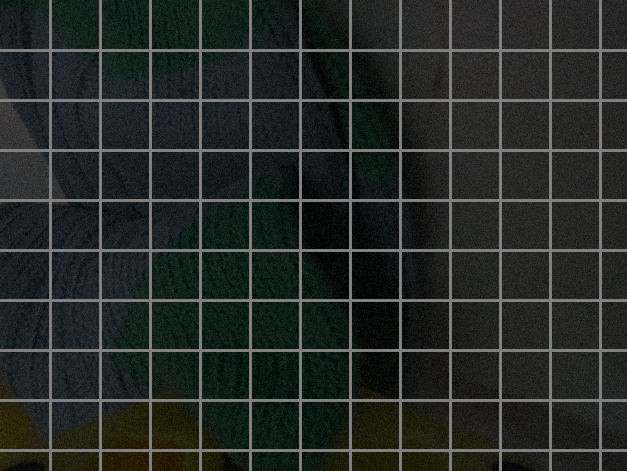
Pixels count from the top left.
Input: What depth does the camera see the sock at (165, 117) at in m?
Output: 0.087 metres, roughly.
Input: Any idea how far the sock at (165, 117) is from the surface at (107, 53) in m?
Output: About 0.017 metres, straight-line.
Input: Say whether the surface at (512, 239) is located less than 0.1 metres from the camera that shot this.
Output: Yes.
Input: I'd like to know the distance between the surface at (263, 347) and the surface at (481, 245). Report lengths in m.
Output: Estimated: 0.032 metres.
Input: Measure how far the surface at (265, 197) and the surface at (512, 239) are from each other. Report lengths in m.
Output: They're about 0.032 metres apart.
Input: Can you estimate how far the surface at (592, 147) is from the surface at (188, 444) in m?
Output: About 0.058 metres.
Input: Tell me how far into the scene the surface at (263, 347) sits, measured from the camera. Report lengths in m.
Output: It's roughly 0.069 metres from the lens.
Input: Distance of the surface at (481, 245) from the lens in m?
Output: Around 0.077 metres.
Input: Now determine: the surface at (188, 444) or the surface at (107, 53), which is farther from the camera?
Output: Probably the surface at (107, 53).
